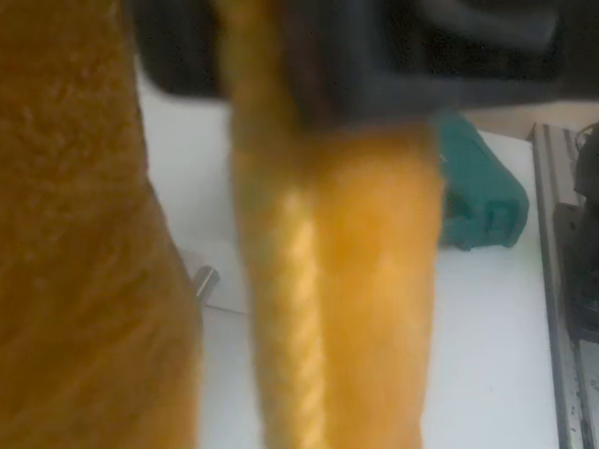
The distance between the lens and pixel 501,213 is 0.54 meters.
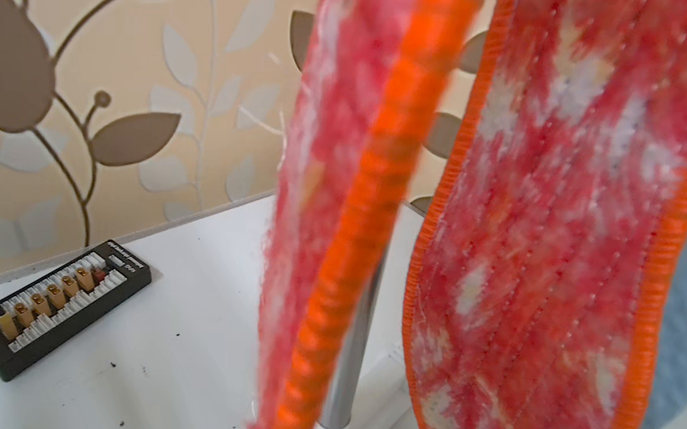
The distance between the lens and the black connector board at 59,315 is 0.30 meters.
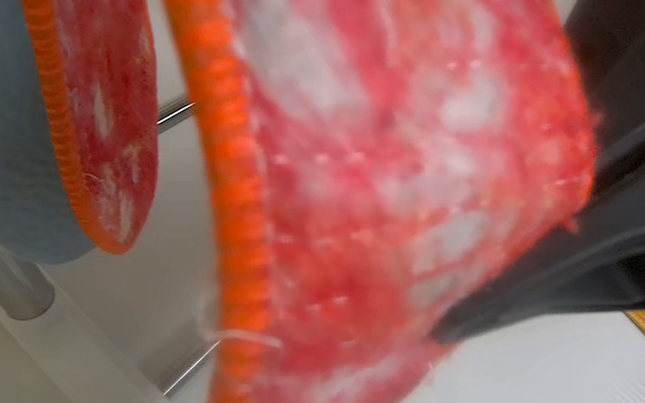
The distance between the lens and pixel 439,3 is 0.06 meters.
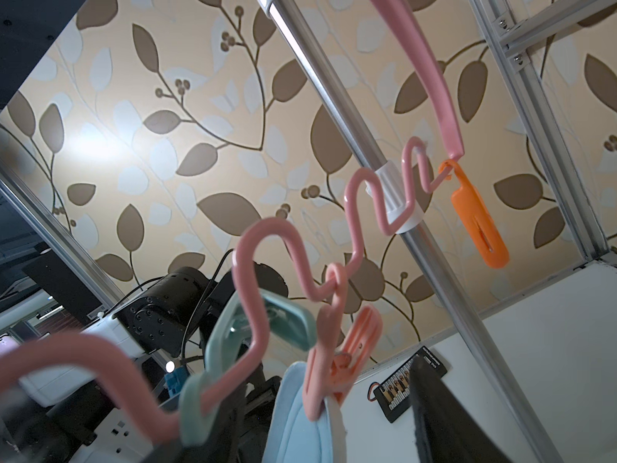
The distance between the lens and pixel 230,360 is 0.09 meters.
